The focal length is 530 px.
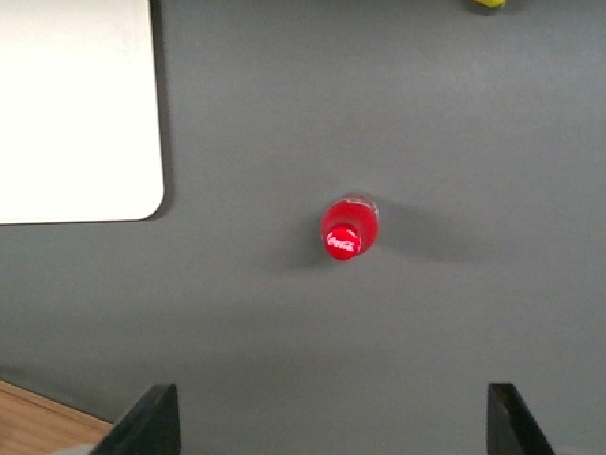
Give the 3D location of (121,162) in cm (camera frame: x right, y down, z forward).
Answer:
(-19.9, -7.2, 60.4)

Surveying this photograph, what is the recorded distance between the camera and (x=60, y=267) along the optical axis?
63.4 centimetres

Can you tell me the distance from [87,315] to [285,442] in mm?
272

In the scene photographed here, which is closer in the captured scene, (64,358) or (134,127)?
(134,127)

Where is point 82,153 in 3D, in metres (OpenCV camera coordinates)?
(-0.243, -0.083, 0.609)

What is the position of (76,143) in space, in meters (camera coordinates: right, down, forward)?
(-0.249, -0.094, 0.608)

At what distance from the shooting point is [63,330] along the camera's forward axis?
2.113 feet

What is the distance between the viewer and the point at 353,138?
0.567 m

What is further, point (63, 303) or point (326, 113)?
point (63, 303)

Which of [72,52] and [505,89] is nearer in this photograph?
[505,89]

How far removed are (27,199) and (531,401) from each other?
61.7 cm

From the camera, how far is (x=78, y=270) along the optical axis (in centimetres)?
63.1

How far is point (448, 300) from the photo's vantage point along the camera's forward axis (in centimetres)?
57.7

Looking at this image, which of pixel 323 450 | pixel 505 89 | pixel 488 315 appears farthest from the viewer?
pixel 323 450

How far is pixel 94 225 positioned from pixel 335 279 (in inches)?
11.02

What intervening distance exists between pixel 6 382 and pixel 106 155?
0.980 feet

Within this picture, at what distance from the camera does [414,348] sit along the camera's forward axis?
589 millimetres

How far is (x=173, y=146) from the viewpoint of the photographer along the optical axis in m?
0.596

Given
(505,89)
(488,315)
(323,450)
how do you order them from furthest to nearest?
(323,450) → (488,315) → (505,89)

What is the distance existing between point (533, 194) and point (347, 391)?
0.306 meters

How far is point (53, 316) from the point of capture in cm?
64.3

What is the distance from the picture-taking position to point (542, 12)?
522 millimetres

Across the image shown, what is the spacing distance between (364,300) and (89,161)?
344mm
